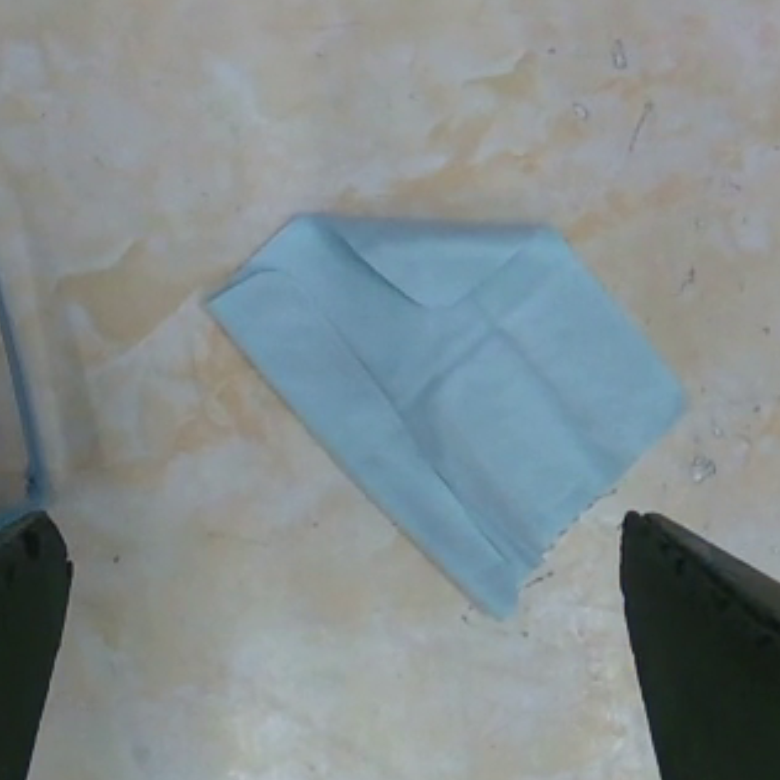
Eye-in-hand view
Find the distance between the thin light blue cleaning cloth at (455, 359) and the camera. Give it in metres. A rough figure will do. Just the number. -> 0.32
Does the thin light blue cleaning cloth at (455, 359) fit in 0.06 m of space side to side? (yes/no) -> no
